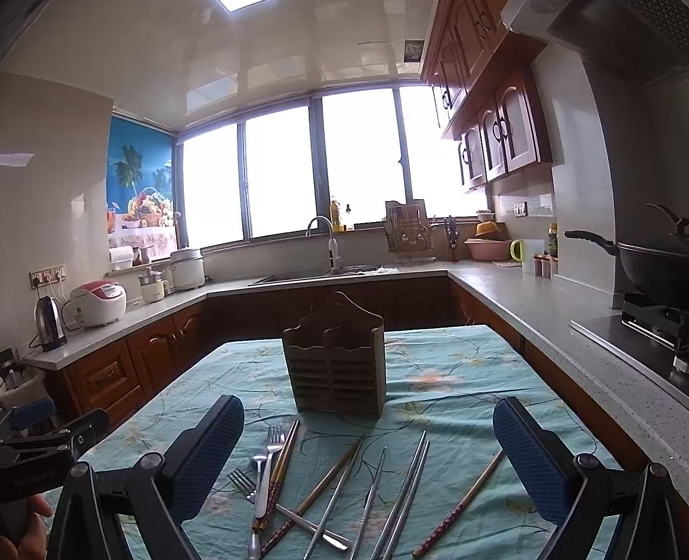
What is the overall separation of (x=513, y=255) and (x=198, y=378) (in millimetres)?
1326

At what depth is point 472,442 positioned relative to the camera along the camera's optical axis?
32.2 cm

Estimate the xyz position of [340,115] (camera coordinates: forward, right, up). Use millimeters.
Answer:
(2164, -56, 1327)

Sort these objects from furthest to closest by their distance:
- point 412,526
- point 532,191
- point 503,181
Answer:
point 503,181 > point 532,191 > point 412,526

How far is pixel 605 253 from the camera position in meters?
0.606

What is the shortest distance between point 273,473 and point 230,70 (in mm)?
2213

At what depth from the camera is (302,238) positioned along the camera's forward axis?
2.175m

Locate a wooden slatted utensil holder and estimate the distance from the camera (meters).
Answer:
(334, 365), 0.429 meters

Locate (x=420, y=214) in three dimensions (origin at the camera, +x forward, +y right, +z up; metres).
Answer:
(1.878, 0.488, 0.435)

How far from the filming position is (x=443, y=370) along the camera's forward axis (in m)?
0.540

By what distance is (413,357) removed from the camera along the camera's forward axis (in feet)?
2.023

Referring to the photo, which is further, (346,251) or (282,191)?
(282,191)

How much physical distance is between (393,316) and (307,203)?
119.8cm

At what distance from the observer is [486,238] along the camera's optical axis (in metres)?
1.822

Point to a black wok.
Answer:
(672, 268)

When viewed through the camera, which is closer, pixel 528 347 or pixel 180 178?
pixel 528 347

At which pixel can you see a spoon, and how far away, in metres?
[254, 547], 0.194 metres

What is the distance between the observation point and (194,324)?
1572 mm

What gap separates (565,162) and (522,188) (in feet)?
2.978

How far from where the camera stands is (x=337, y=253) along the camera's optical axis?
6.588 ft
